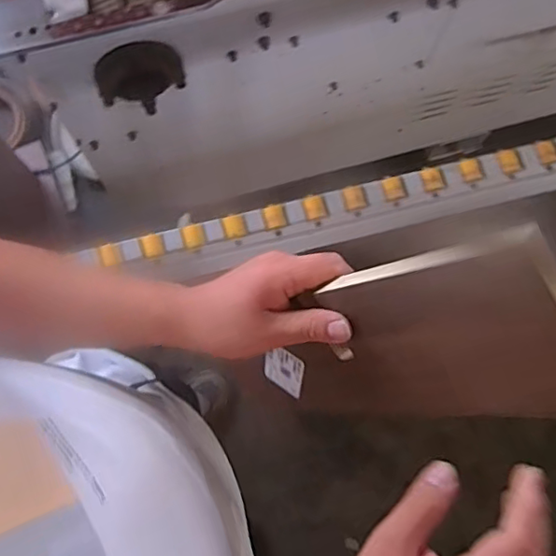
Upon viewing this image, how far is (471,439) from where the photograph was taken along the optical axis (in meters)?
1.565

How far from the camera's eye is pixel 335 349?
0.458 meters

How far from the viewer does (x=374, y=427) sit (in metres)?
1.370

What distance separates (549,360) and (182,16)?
2.155ft

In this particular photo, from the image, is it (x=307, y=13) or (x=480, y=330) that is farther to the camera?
(x=307, y=13)

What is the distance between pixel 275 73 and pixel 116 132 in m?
0.299

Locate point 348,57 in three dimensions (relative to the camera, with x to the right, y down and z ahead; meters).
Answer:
(0.118, -0.380, 0.990)

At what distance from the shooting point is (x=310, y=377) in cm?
50.0

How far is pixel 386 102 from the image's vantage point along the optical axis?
1185 millimetres

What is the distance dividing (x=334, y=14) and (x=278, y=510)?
1061 mm

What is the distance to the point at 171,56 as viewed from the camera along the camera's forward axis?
830 mm

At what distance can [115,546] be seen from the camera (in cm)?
29.9

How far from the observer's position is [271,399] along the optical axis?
4.712 ft

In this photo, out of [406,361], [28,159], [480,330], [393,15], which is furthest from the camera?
[28,159]

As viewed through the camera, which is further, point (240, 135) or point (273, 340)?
point (240, 135)

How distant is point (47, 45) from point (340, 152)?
82.7cm

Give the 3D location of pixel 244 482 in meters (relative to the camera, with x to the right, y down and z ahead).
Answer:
(-0.085, 0.495, 1.395)

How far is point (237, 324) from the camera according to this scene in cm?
43.2

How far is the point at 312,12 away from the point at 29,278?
61.6 centimetres

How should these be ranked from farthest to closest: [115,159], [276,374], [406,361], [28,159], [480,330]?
[28,159] > [115,159] > [276,374] > [406,361] > [480,330]

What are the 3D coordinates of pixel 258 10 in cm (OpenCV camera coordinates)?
(-2.9, -37.6, 80.2)

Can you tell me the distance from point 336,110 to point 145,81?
0.448 meters

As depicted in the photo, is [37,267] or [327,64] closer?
[37,267]
